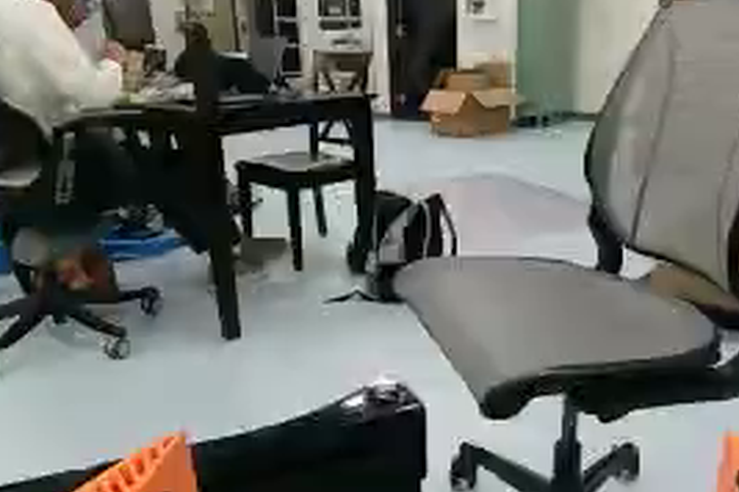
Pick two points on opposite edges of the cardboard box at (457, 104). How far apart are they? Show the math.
Physical size ≈ 83.8 cm
Opposite edges: (424, 111), (514, 93)
Apparent size = √((514 − 424)² + (111 − 93)²) = 92 px
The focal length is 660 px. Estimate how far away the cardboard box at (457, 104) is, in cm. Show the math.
Distance from the camera = focal length × physical size / apparent size = 660 × 83.8 / 92 = 601.2 cm
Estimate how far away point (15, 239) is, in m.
2.199
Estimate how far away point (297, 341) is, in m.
2.235
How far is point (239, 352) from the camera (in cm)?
215.6
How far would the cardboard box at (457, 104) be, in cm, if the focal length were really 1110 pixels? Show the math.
Distance from the camera = focal length × physical size / apparent size = 1110 × 83.8 / 92 = 1011.1 cm
